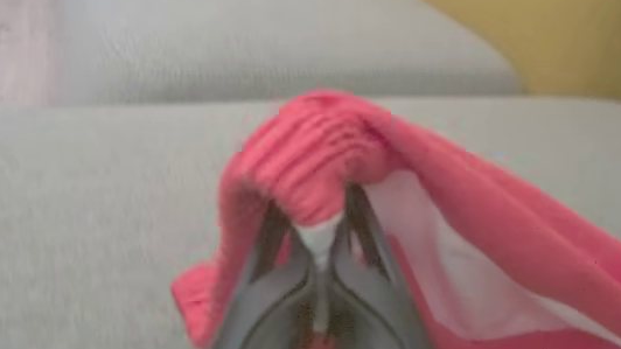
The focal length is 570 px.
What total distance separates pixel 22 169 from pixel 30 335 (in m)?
0.121

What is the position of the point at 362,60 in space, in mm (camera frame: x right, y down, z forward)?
(62, -134, 666)

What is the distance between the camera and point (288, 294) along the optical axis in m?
0.079

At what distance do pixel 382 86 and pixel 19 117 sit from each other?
1.323 ft

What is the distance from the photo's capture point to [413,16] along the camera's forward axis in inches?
31.78

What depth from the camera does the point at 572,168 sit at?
16.67 inches

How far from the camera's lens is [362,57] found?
26.33 inches

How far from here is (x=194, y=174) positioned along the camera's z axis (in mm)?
330

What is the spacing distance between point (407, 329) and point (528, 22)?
2.718 feet

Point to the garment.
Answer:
(562,311)

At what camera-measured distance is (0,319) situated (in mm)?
223

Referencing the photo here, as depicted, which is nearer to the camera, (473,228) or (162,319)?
(473,228)

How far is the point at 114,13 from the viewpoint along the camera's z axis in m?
0.666

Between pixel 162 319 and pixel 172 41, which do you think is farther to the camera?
pixel 172 41

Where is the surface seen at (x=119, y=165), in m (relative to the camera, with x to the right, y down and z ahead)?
(-0.108, -0.005, 0.326)

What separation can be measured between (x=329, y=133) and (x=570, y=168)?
1.248 feet

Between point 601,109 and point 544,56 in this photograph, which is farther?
point 544,56

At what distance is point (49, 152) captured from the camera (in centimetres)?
33.0
